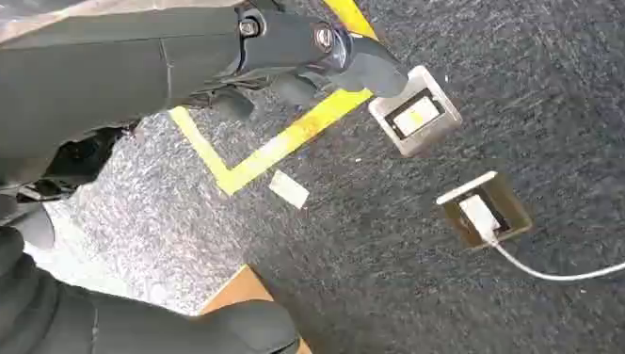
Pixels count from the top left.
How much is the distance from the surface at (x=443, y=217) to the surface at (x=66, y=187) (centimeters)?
60.2
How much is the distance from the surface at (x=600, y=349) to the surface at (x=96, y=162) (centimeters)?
86.6
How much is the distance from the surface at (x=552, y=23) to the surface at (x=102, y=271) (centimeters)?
140.5
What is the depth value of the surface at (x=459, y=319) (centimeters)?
79.7
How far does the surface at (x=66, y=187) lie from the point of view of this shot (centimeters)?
51.4
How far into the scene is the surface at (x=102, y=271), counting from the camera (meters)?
1.335
